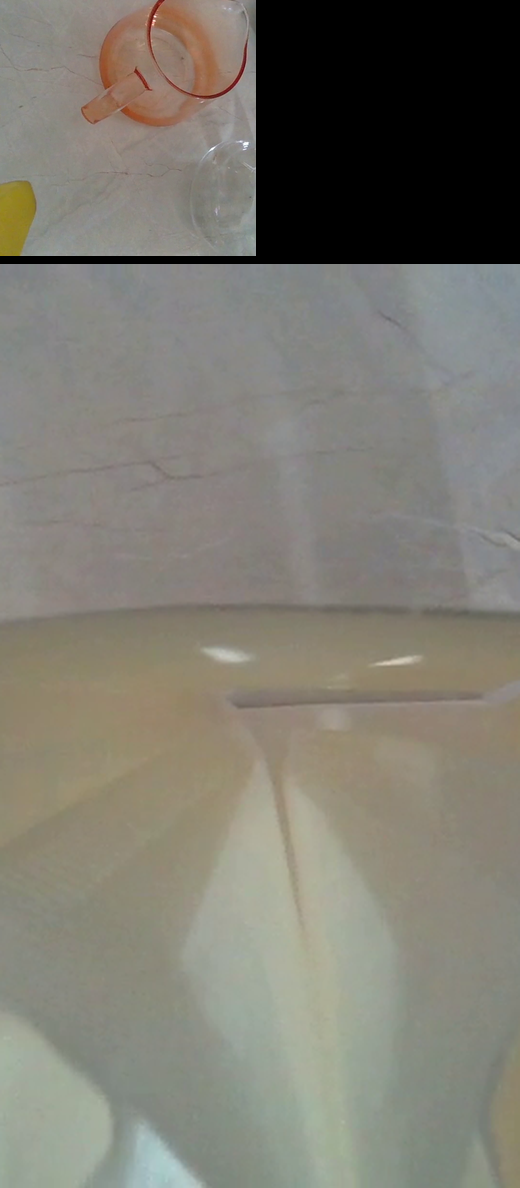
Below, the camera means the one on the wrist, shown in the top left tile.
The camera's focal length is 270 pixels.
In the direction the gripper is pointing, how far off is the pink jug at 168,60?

17.7 centimetres

